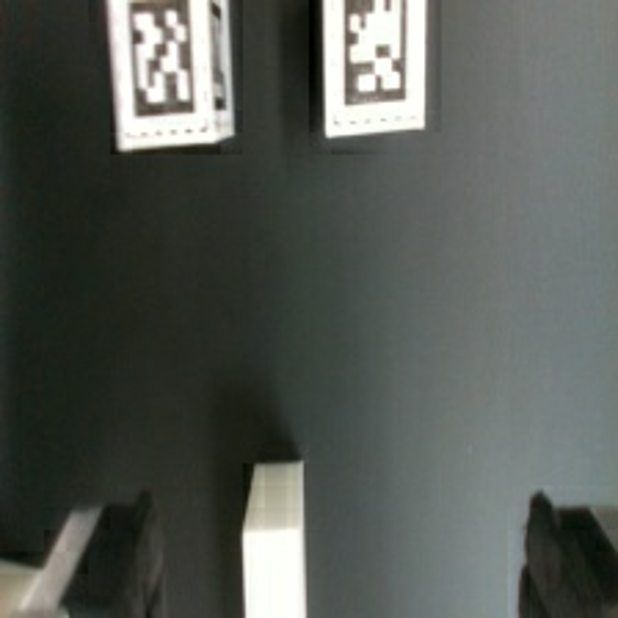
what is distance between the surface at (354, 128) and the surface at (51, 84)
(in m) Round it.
0.12 m
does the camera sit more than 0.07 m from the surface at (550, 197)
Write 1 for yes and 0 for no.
1
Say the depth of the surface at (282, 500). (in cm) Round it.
17 cm
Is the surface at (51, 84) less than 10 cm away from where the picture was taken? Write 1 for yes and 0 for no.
0
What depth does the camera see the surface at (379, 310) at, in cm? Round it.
18 cm
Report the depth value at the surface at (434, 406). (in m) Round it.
0.18 m
